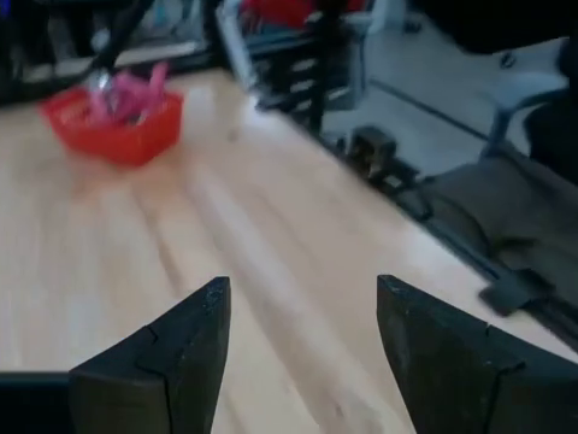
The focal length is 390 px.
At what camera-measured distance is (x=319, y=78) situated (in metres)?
0.836

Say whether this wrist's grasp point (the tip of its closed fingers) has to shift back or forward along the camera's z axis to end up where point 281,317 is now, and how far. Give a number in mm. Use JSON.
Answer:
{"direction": "forward", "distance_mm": 198}

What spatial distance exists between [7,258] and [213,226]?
0.630ft

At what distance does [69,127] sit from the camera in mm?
455

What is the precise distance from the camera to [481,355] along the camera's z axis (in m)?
0.065

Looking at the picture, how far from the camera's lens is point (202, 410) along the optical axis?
77mm

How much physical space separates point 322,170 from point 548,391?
0.437m

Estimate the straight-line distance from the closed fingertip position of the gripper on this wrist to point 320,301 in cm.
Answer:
21.9

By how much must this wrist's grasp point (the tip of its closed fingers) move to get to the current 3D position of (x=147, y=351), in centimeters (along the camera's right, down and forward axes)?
(-2.7, 0.2, -4.7)

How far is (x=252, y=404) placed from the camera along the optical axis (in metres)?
0.252

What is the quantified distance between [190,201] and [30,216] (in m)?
0.166

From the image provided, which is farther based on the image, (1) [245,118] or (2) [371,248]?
(1) [245,118]

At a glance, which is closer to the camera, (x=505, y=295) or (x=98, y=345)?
(x=98, y=345)

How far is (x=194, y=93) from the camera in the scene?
0.661m

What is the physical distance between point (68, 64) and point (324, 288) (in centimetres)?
63.6

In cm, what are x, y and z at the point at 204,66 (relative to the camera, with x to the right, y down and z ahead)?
(-16.2, -28.5, 73.6)

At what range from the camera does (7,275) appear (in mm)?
325

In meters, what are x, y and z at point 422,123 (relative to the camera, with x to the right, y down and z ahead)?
(0.605, -0.426, 1.825)

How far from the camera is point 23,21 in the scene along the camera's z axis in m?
0.583

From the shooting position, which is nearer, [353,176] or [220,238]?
[220,238]

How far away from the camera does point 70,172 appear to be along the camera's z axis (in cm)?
45.7

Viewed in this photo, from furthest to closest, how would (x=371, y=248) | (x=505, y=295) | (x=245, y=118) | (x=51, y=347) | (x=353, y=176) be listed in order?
1. (x=245, y=118)
2. (x=353, y=176)
3. (x=371, y=248)
4. (x=505, y=295)
5. (x=51, y=347)

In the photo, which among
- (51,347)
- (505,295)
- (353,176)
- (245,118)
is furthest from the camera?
(245,118)

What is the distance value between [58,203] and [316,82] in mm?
593

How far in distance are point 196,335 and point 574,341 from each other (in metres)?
0.334

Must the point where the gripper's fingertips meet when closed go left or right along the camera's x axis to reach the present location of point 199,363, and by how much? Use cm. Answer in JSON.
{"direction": "left", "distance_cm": 2.0}

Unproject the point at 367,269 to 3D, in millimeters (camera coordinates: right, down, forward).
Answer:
(70, 47, 354)
